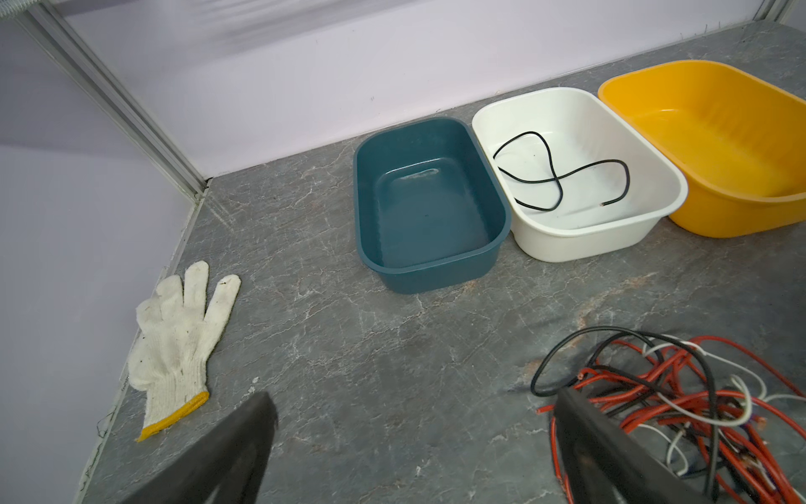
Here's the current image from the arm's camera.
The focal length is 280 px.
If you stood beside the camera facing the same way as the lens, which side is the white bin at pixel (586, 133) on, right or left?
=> Right
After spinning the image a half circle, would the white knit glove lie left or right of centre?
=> Right
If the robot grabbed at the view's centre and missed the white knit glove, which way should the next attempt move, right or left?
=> Left
